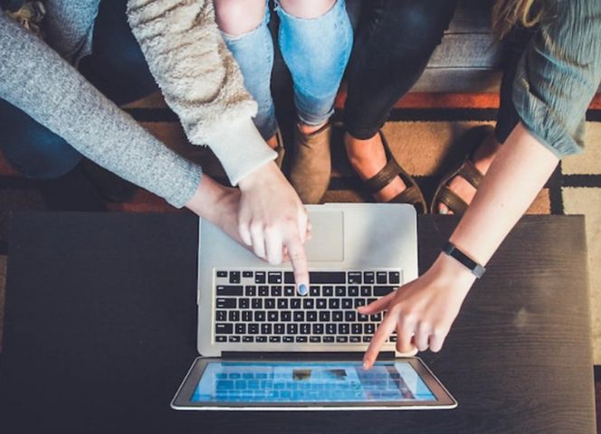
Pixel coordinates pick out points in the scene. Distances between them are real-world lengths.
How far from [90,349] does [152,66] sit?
39cm

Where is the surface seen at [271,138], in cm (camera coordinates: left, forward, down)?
(6, 111, -16)

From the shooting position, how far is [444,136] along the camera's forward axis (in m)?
1.28

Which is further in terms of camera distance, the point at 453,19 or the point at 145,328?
the point at 453,19

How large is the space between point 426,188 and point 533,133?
22.9 inches

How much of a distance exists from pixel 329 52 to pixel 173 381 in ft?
1.73

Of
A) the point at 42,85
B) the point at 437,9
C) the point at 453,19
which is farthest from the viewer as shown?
the point at 453,19

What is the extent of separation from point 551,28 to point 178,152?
0.83 m

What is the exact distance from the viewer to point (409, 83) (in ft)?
3.13

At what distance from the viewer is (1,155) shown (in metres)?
1.30

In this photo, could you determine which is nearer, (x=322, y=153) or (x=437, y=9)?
(x=437, y=9)

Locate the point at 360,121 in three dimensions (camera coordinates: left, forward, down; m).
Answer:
(-0.11, 1.04, -0.18)

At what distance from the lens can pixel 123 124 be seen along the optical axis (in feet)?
2.31

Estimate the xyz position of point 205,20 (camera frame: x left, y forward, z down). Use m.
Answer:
(0.12, 0.72, -0.26)

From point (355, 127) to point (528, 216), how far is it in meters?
0.41

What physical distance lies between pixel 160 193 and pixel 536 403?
0.56 meters

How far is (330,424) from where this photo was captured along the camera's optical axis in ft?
2.34

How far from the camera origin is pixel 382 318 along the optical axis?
2.45 feet

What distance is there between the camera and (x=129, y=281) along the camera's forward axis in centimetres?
76

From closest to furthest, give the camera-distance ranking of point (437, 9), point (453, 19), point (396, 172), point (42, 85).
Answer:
point (42, 85) < point (437, 9) < point (453, 19) < point (396, 172)

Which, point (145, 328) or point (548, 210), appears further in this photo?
point (548, 210)

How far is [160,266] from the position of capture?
76 centimetres

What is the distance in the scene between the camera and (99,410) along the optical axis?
73cm
